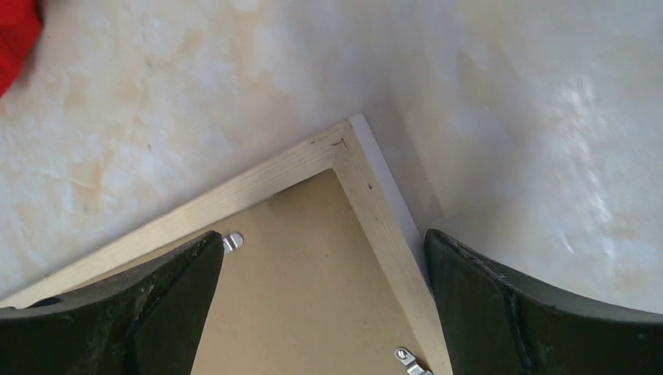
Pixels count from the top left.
Q: left or right of the gripper, the small metal clip seen at (403,355)?
A: right
Q: In this wrist-cam shot, is the red cloth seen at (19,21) right of the fingers?
A: no
